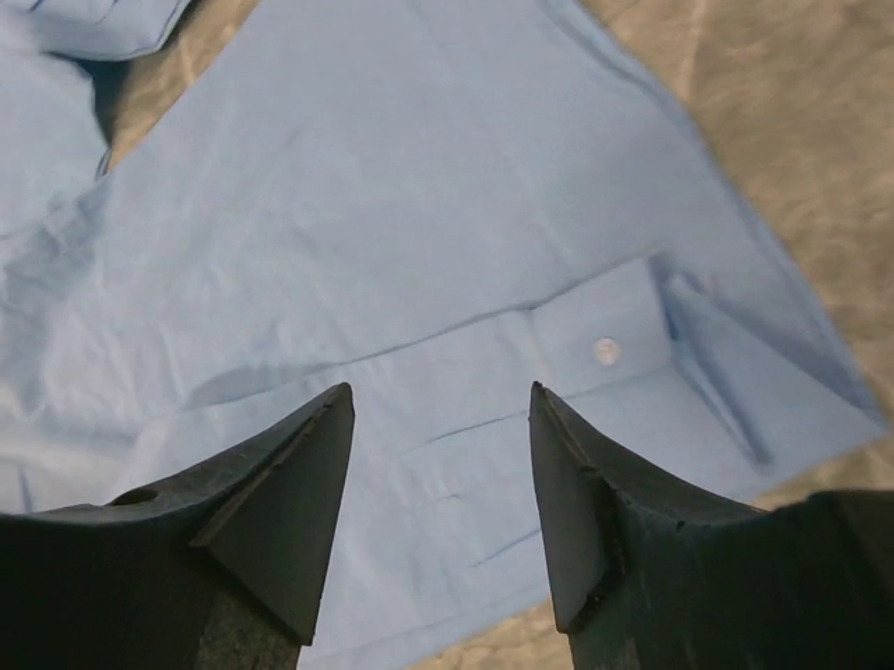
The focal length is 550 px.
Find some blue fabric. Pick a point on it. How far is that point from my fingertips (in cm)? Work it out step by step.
Where the fingertips would meet: pixel (438, 400), depth ~ 14.9 cm
Blue fabric: pixel (436, 205), depth ~ 28.5 cm
Forward = object depth - fingertip depth = 28.5 - 14.9 = 13.6 cm
Right of the fingertips ~ -0.6 cm
Down from the fingertips ~ -8.4 cm
Straight-line distance = sqrt(forward**2 + right**2 + down**2) = sqrt(13.6**2 + (-0.6)**2 + (-8.4)**2) = 16.0 cm
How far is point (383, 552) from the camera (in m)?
0.298
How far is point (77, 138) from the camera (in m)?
0.361
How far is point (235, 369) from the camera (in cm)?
33.0
